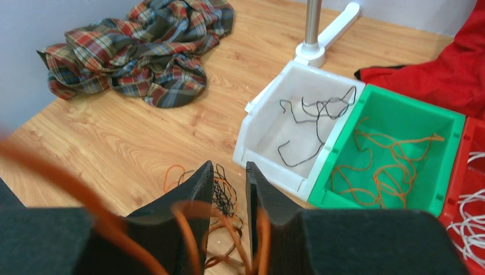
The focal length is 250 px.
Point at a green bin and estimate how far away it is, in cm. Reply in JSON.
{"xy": [412, 106], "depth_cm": 32.2}
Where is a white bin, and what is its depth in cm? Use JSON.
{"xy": [269, 123], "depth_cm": 40.4}
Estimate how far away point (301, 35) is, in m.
0.55
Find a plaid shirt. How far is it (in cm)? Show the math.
Location: (143, 51)
Edges: (38, 54), (203, 54)
Span in the image = 203 - 38 = 165 px
Physical span ≈ 31.9 cm
Depth = focal length × physical span / span in the image = 250 × 31.9 / 165 = 48.3 cm
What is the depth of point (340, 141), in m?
0.30
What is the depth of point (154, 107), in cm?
48.5
